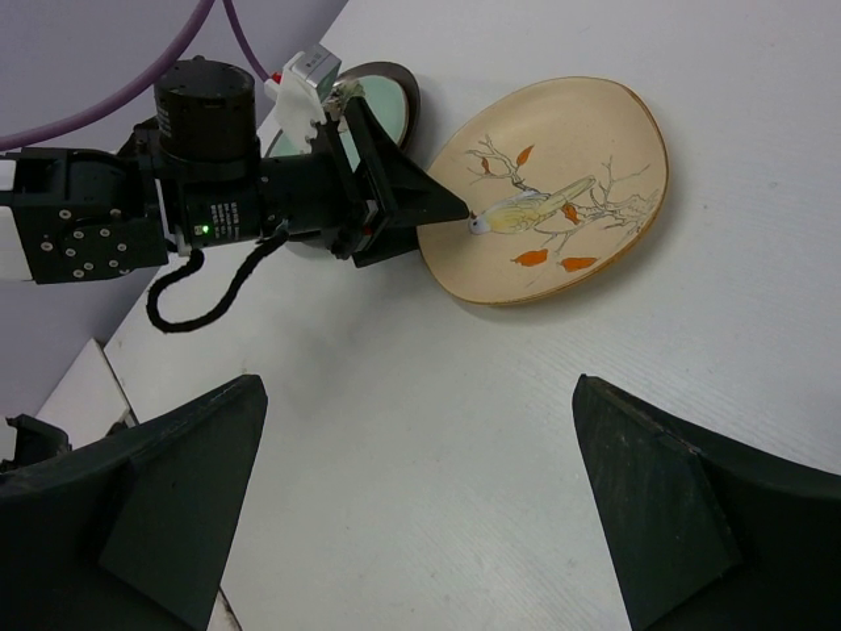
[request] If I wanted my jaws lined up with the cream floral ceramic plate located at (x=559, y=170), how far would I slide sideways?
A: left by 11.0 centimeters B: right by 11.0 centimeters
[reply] B
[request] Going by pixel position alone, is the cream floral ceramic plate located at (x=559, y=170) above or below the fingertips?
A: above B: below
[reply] A
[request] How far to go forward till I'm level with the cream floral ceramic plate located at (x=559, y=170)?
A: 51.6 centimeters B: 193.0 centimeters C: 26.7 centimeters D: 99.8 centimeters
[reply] C
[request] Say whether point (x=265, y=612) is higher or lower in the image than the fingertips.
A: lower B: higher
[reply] A
